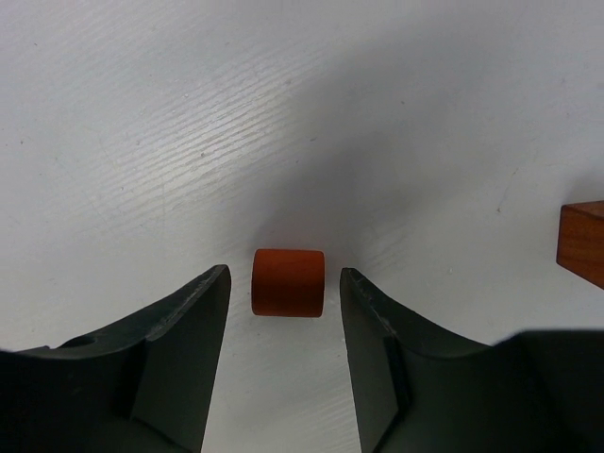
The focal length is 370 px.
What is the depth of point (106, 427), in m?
0.06
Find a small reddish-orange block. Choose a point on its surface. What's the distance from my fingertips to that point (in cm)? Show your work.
Where the fingertips would meet: at (284, 274), depth ≈ 14.9 cm
Small reddish-orange block: at (288, 281), depth ≈ 14.8 cm
Forward = object depth − fingertip depth = 14.8 − 14.9 = -0.1 cm
Right of the fingertips ≈ 0.2 cm
Down from the fingertips ≈ 0.3 cm
Distance = √(forward² + right² + down²) = √((-0.1)² + 0.2² + 0.3²) = 0.4 cm
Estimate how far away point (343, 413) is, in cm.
19.9
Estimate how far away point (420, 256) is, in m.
0.17
